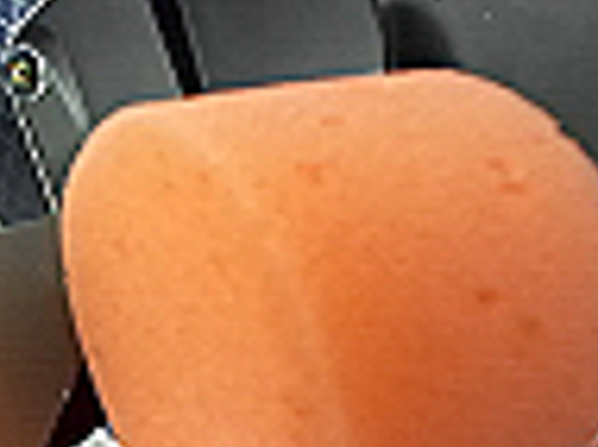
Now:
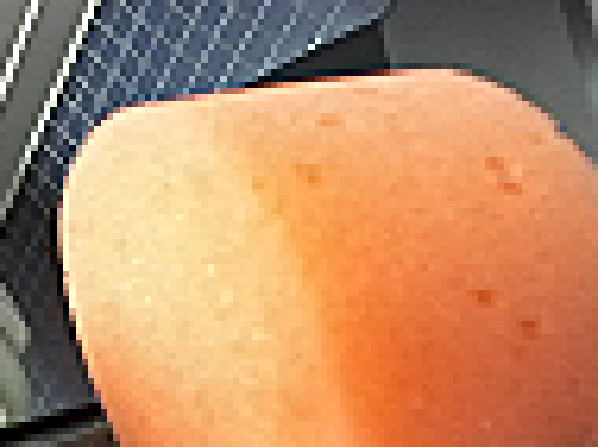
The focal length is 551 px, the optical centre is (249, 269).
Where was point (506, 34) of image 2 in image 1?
out of view
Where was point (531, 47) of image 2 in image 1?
out of view
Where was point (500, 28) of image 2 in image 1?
out of view
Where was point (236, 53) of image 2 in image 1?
out of view
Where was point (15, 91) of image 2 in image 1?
out of view
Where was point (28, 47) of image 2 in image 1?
out of view
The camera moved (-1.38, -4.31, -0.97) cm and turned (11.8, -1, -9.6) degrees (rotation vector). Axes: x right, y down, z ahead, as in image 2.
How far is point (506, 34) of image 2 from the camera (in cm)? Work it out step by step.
Match in image 1: out of view, so can't triangulate
Depth ≈ 39.9 cm
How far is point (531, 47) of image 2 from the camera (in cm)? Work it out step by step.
Match in image 1: out of view, so can't triangulate
Depth ≈ 39.0 cm
